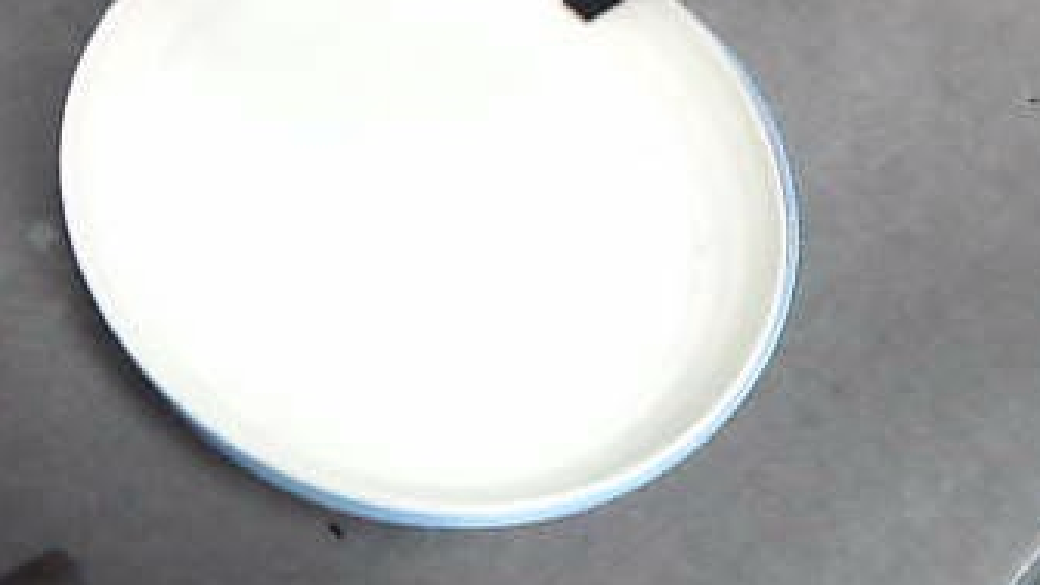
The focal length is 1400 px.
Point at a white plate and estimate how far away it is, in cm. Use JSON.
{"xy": [434, 236], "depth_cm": 43.3}
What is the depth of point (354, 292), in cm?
42.1
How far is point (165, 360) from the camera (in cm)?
39.0
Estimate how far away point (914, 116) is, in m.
0.535
